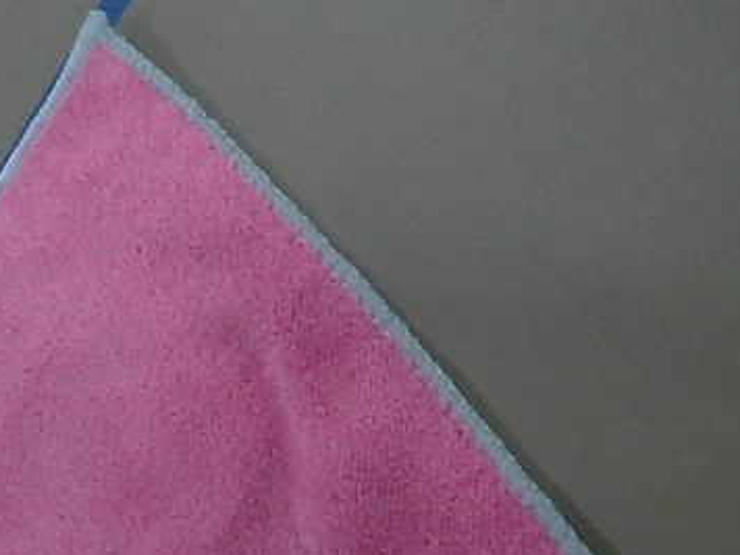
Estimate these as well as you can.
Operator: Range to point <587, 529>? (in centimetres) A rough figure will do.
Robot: Its depth is about 22 cm.
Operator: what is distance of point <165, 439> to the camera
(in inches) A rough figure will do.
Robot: Point <165, 439> sits about 11 in away.
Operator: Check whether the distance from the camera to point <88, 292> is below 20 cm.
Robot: no
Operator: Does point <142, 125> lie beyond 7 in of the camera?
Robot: yes
